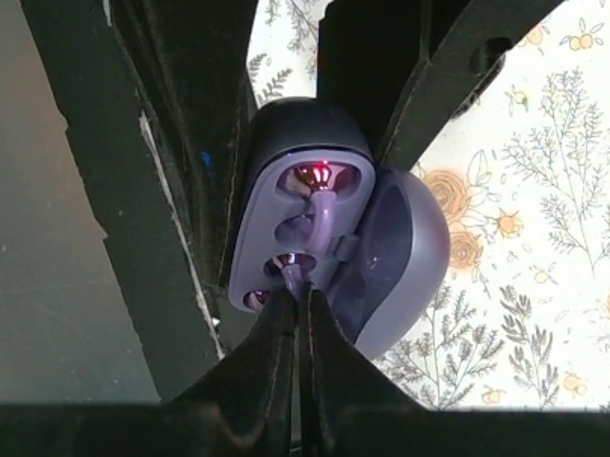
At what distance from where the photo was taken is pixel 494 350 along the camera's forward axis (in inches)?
17.62

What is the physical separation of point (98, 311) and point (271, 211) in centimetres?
34.0

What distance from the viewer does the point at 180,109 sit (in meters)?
0.11

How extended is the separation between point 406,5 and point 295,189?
0.145 feet

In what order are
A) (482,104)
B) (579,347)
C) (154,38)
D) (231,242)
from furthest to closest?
(579,347) → (482,104) → (231,242) → (154,38)

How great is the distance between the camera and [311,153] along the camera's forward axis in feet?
0.40

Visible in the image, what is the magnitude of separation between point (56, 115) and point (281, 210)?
1.079 ft

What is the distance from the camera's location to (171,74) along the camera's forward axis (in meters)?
0.10

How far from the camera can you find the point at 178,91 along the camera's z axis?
0.11 m

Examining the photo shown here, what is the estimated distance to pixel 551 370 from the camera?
452 millimetres

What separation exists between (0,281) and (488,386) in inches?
14.62

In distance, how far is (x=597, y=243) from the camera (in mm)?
434

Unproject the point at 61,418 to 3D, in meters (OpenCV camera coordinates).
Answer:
(-0.014, 0.011, 0.033)

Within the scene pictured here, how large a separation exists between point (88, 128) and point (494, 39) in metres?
0.35

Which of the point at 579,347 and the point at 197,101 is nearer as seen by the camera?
the point at 197,101

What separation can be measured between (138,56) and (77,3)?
0.29 meters

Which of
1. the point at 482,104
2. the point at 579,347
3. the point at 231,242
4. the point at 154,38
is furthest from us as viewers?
the point at 579,347

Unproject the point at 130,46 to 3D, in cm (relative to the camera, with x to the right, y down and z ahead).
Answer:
(-4.4, -4.6, 14.9)

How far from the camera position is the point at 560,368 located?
1.484 feet

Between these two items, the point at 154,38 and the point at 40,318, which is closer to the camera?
the point at 154,38

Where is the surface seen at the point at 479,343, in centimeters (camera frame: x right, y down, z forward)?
(13.1, 8.6, 44.6)

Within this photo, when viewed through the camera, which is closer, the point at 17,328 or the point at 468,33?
the point at 468,33

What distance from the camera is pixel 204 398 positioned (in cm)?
8.0
